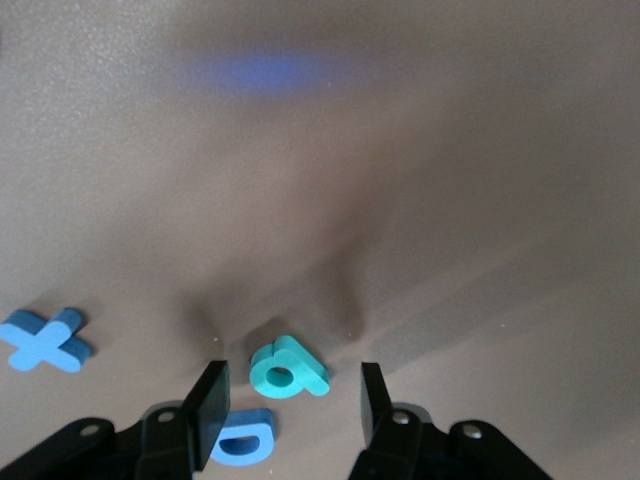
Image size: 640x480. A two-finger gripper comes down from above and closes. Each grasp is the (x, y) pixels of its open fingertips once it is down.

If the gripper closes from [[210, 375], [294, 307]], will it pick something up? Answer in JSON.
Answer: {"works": false, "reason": "slips"}

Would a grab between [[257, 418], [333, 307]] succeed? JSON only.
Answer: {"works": false, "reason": "blocked"}

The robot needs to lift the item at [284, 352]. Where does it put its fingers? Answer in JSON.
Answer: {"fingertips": [[253, 393], [317, 337]]}

